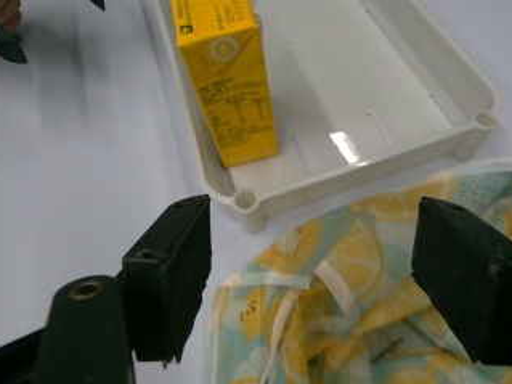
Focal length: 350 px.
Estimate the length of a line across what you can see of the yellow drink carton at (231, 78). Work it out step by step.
Actual size ≈ 4.0 cm
Endpoints: (192, 84), (265, 74)
Size in the image = √((265 - 192)² + (84 - 74)²) = 74 px
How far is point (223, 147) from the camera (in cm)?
23.7
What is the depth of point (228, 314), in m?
0.200
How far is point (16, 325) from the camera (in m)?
0.218
